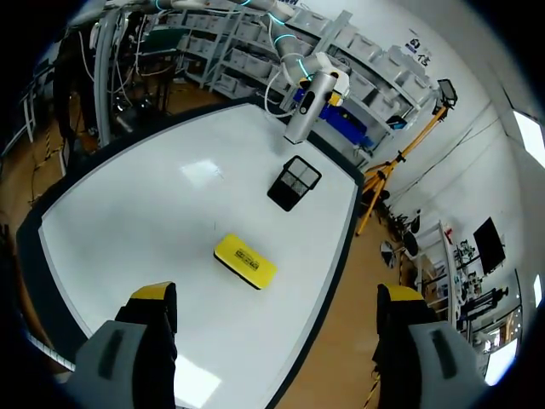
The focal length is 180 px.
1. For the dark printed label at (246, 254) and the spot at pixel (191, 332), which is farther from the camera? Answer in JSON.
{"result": "dark printed label at (246, 254)"}
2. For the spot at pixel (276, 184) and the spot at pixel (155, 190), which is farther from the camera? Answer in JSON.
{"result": "spot at pixel (276, 184)"}
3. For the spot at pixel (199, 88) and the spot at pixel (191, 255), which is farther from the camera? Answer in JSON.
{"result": "spot at pixel (199, 88)"}
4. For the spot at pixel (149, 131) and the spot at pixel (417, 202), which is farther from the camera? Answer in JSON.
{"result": "spot at pixel (417, 202)"}
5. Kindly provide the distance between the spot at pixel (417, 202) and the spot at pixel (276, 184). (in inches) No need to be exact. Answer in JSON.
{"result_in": 106}
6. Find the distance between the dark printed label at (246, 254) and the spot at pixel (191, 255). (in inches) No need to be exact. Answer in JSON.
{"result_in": 4}
